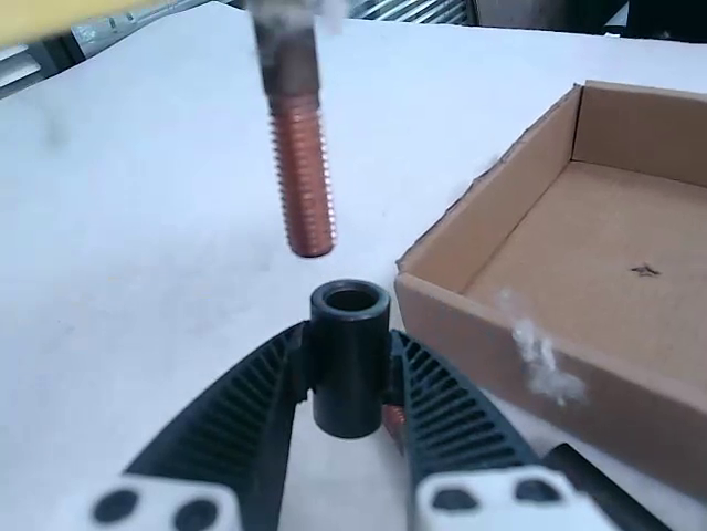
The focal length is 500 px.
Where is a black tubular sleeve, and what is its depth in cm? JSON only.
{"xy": [350, 381], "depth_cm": 11.8}
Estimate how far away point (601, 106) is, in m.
0.229
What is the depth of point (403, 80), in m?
0.367
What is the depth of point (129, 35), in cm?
56.3
